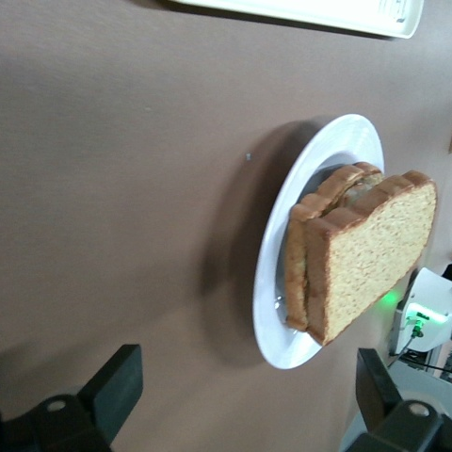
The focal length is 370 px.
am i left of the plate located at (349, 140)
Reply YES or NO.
YES
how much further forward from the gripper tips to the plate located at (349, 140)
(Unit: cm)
13.5 cm along the approach axis.
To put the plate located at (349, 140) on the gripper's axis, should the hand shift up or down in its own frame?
Shift up.
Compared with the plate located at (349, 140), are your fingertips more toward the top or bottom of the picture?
The fingertips are closer to the bottom edge than the plate located at (349, 140).
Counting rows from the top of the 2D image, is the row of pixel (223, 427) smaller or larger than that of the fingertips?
The row number is larger for pixel (223, 427).
